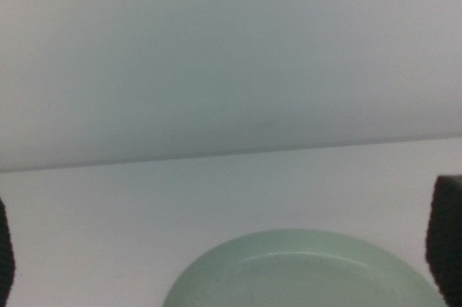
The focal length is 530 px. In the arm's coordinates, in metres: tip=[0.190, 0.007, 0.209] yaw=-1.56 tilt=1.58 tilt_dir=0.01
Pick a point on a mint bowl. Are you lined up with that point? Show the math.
Mint bowl: at (310, 266)
Where the gripper would land, going straight down: below the image
Gap right in the image: about 0.066 m
Gap up in the image: about 0.229 m
Image right, in the arm's axes = (cos(yaw), sin(yaw)) = (cos(-1.56), sin(-1.56)) = (0.011, -1.000)
Image up, in the arm's axes = (-sin(yaw), cos(yaw)) = (1.000, 0.011)
Move = gap right * image right + gap up * image up = 0.066 * (0.011, -1.000) + 0.229 * (1.000, 0.011) = (0.230, -0.063) m
Goal = tip + move = (0.190, 0.007) + (0.230, -0.063) = (0.420, -0.056) m
Length of the move = sqrt(0.230^2 + (-0.063)^2) = 0.238 m
Lined up (within 0.02 m)? 0.238 >= 0.02, so no
